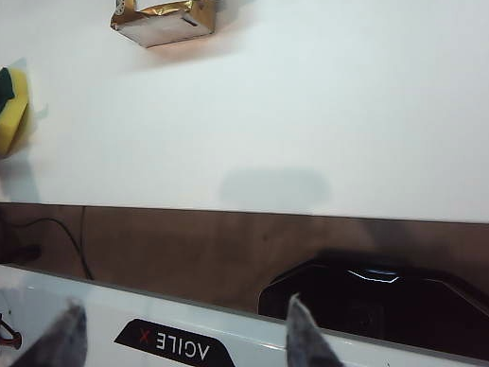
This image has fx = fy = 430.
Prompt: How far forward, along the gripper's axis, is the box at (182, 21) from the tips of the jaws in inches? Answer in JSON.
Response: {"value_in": 13.7}

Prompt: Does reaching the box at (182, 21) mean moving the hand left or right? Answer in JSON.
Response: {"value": "left"}

